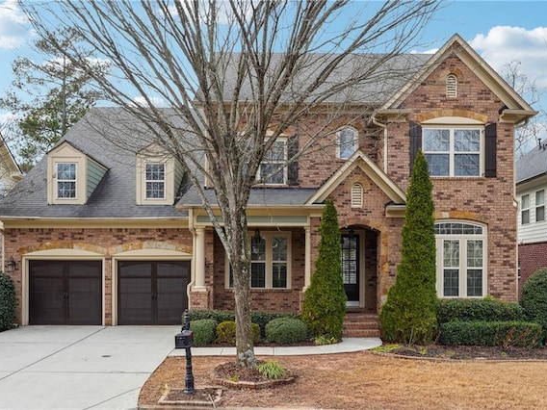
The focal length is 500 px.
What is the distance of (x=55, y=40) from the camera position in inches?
344

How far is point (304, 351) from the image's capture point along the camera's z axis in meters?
11.3

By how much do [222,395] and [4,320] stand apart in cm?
920

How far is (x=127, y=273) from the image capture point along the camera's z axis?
15.4 meters

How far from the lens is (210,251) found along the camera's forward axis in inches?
573

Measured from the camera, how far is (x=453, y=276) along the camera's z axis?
13764 millimetres

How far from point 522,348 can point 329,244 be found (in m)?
5.21

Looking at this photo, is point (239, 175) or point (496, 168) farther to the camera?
point (496, 168)

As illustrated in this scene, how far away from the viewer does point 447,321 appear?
12655 mm

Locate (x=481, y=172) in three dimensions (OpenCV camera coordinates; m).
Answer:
(5.83, -0.90, 13.86)

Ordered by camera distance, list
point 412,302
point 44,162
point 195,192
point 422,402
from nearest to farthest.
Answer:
point 422,402, point 412,302, point 195,192, point 44,162

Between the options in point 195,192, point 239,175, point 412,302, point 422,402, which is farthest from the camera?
point 195,192

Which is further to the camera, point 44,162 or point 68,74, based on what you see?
point 44,162

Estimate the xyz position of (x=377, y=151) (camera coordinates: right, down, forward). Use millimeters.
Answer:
(3109, -1590, 14760)

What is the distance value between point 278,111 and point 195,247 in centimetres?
457

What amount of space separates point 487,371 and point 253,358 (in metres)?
4.57

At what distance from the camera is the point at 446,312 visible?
12.7 metres

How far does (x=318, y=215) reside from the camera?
13474 mm

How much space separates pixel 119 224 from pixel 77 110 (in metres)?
14.2

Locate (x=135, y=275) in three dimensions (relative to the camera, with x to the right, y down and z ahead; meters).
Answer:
(-4.28, 2.19, 15.38)

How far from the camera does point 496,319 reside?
41.6 feet

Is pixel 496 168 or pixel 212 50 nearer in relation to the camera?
pixel 212 50

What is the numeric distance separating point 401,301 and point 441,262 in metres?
2.36
